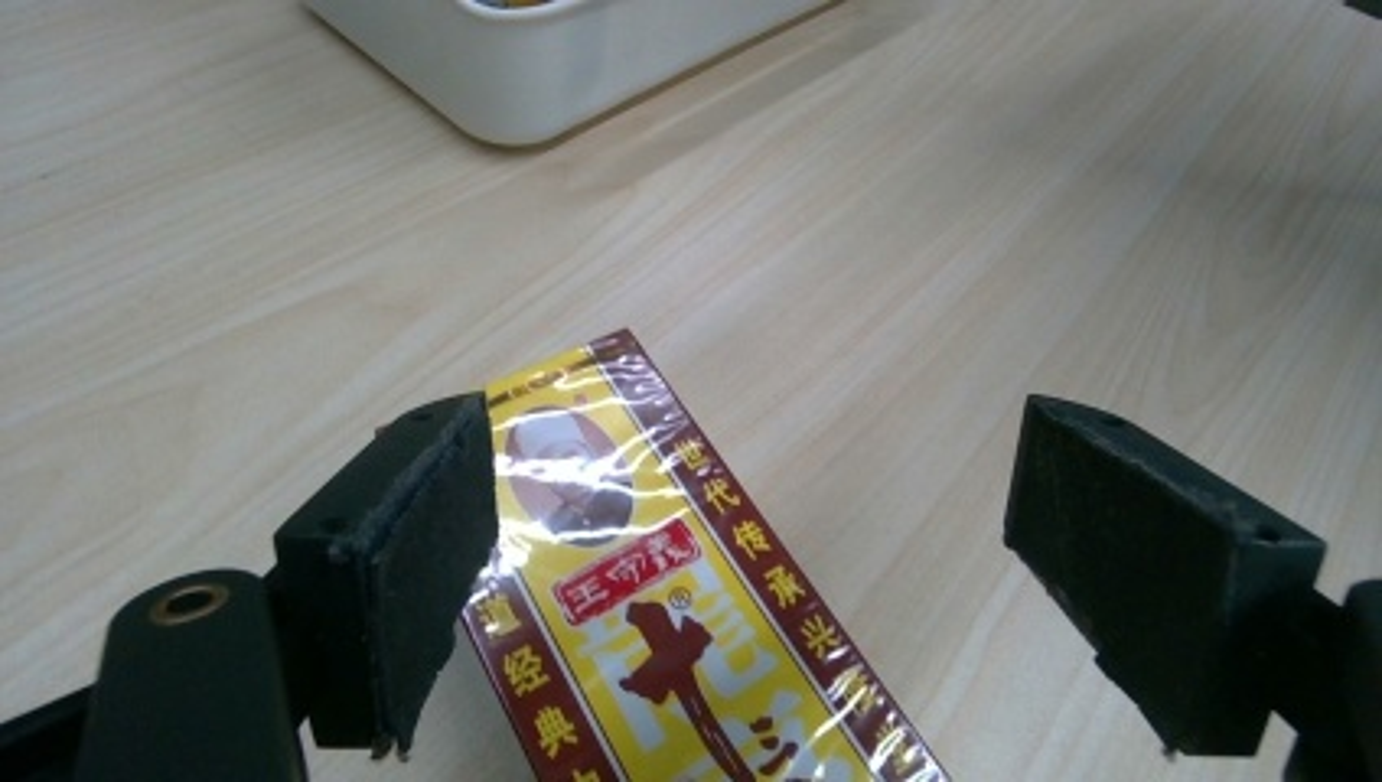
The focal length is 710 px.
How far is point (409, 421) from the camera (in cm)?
8.5
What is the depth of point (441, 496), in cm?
7.8
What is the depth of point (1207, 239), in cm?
25.2
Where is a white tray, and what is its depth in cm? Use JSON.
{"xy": [519, 70], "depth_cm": 19.6}
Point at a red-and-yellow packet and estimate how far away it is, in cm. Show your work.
Position in the image: (673, 659)
Endpoints: (515, 726), (777, 538)
Size in pixels = √((777 − 515)² + (726 − 538)²) = 322 px
Physical size ≈ 5.8 cm
Depth = focal length × physical size ÷ size in pixels = 710 × 5.8 ÷ 322 = 12.8 cm
